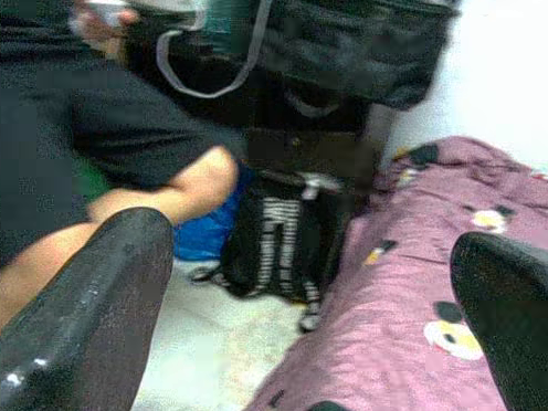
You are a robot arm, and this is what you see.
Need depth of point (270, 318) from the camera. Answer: Approx. 128.2 centimeters.
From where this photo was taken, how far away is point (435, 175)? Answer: Approx. 122.6 centimeters.
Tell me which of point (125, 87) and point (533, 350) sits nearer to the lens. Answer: Point (533, 350).
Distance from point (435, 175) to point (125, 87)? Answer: Approx. 82.1 centimeters.
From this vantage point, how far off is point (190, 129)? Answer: Approx. 89.3 centimeters.
